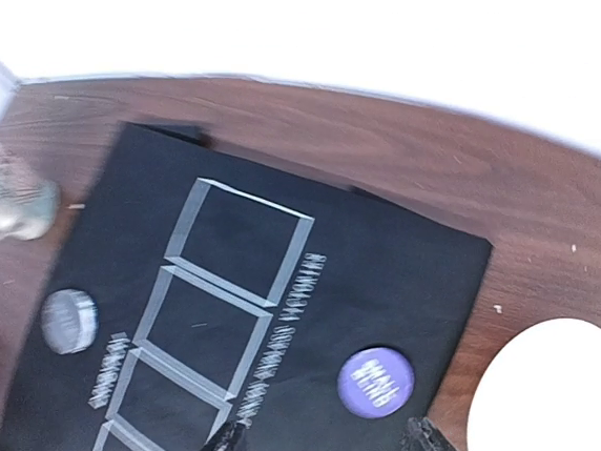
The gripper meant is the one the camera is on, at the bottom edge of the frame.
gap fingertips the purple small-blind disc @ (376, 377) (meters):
0.145
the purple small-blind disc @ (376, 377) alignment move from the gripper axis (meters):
0.037 to the right; 0.085 down
